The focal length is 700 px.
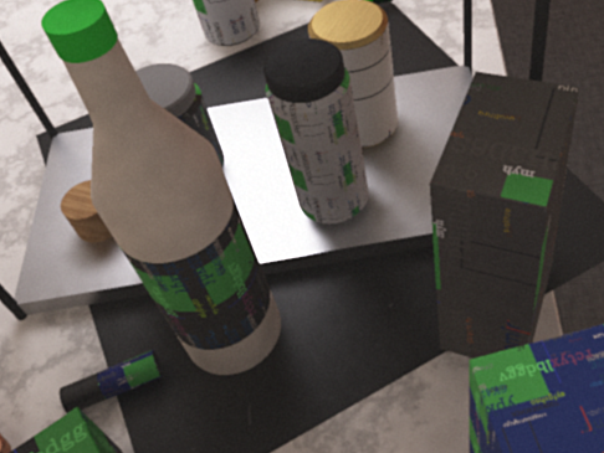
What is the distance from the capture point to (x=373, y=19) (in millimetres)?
554

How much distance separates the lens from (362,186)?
57.0 cm

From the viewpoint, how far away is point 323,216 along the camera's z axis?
577 millimetres

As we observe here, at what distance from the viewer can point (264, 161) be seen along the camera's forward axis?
648 mm

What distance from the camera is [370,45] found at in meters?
0.55

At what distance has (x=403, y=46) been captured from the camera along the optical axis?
74.2cm

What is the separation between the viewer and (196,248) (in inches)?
16.75

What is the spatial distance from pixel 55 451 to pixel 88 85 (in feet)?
0.76

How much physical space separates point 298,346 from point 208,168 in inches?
7.64

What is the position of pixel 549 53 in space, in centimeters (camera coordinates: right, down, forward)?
(72.0, -50.1, 195.0)

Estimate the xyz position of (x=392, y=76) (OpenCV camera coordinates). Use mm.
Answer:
(78, -130, 593)

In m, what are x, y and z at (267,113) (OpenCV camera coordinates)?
(-0.033, -0.111, 0.687)

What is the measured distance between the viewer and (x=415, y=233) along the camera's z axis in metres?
0.57

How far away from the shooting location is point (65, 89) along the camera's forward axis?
0.79 m
